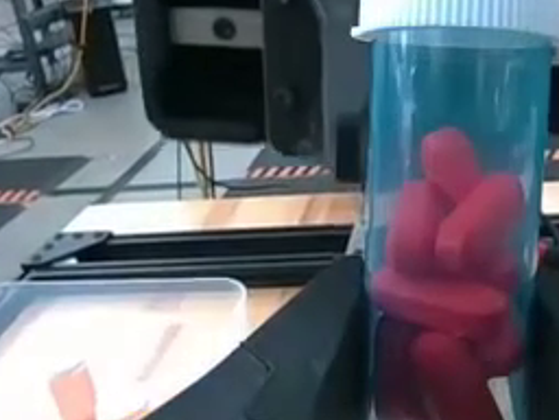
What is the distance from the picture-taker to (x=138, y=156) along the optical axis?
335.5 centimetres

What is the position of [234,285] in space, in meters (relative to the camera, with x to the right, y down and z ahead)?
(-0.032, 0.058, 0.566)

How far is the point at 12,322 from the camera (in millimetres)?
603

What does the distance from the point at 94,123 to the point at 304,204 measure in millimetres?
3382

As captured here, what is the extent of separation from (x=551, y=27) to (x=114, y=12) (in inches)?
185.57

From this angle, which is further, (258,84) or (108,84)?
(108,84)

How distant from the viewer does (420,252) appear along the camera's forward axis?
0.087 metres

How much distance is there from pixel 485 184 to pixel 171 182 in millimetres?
2992

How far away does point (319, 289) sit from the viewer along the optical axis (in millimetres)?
94

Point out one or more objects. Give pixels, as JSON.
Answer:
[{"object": "clear medicine bottle", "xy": [459, 222]}]

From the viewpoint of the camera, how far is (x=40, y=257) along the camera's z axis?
680mm

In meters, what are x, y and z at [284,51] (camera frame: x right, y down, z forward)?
(0.002, -0.035, 0.157)

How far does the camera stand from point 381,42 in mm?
87

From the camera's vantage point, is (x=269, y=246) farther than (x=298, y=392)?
Yes

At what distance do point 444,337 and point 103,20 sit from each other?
14.466ft

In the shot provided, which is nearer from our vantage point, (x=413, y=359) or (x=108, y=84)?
(x=413, y=359)

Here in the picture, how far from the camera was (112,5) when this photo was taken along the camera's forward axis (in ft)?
14.146

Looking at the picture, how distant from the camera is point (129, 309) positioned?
60.5 cm
